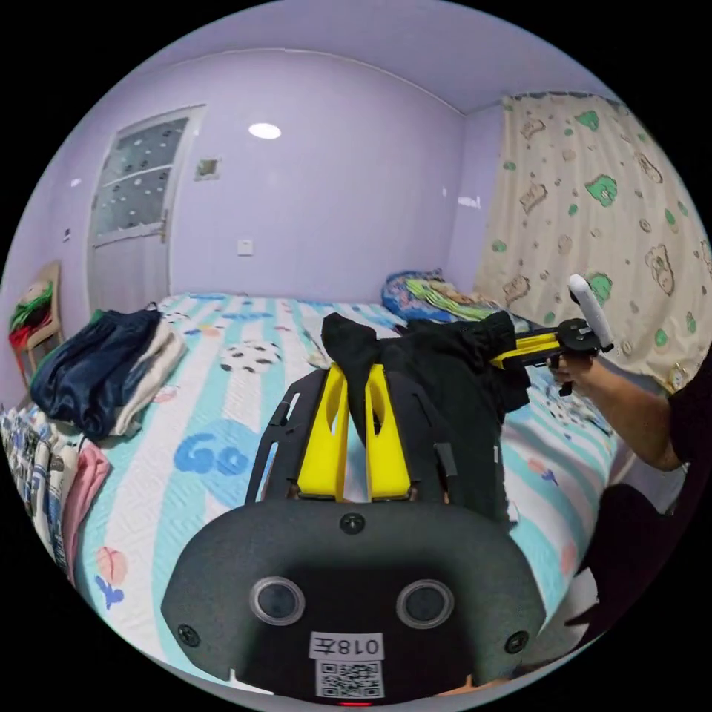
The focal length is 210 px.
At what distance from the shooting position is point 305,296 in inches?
58.11

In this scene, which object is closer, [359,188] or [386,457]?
[386,457]

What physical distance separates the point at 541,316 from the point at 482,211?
3.448ft

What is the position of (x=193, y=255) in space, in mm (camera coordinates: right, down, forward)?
(-1118, -726, 1055)

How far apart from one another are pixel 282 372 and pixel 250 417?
0.185 metres

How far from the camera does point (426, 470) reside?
66mm

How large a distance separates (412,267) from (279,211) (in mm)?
1163

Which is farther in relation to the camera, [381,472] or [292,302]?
[292,302]

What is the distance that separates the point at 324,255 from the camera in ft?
4.576

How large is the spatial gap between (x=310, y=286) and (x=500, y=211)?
157.7 cm

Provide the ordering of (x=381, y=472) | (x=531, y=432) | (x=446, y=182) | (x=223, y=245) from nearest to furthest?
1. (x=381, y=472)
2. (x=531, y=432)
3. (x=223, y=245)
4. (x=446, y=182)

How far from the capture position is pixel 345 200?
49.41 inches

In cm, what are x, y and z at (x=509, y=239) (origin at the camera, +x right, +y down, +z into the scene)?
(108.2, -86.9, 110.2)

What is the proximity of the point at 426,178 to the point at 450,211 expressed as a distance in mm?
390

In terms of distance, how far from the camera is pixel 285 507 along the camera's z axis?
1.94 inches

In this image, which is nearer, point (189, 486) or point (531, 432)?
point (189, 486)

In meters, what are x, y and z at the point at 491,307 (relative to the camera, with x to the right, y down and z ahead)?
(0.878, -0.358, 1.181)

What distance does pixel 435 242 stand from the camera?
164.9cm

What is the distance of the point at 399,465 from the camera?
6.8 centimetres

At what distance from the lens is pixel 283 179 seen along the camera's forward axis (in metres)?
1.040

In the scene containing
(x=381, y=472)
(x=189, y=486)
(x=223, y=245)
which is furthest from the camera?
(x=223, y=245)

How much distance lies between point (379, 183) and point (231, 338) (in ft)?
5.094

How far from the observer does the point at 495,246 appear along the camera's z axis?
47.47 inches
